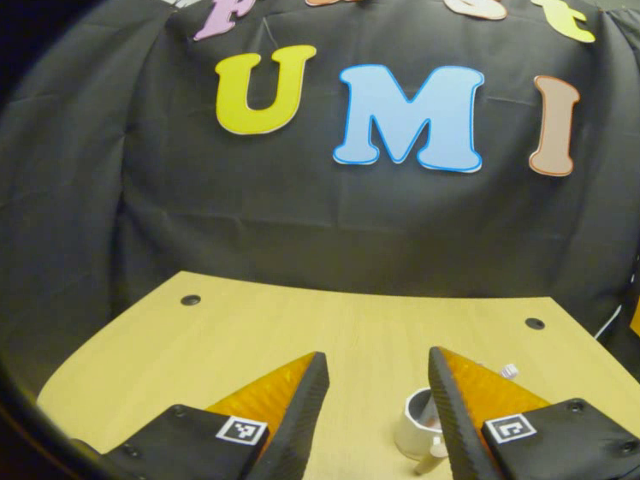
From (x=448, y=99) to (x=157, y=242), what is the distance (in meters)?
1.083

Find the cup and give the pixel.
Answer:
(417, 432)

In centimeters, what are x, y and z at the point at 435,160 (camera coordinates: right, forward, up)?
(26.7, 58.6, 21.9)

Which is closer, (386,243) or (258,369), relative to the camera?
(258,369)

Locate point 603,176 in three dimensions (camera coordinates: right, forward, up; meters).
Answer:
(0.706, 0.394, 0.194)

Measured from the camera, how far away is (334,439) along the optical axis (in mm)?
303

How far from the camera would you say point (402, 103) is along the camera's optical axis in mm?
558

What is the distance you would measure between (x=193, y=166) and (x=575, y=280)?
121.3cm

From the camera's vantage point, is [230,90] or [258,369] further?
[230,90]

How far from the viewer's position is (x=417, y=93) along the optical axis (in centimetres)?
53.6

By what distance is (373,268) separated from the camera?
719 mm

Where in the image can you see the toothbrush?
[509,370]

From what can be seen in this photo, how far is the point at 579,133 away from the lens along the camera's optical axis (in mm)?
397

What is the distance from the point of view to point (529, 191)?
1.729ft

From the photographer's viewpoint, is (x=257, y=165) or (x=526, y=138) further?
(x=257, y=165)

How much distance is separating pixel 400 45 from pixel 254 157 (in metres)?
0.505

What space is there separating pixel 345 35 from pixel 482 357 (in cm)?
93.1

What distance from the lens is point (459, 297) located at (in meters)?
0.679

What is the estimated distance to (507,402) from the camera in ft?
0.221
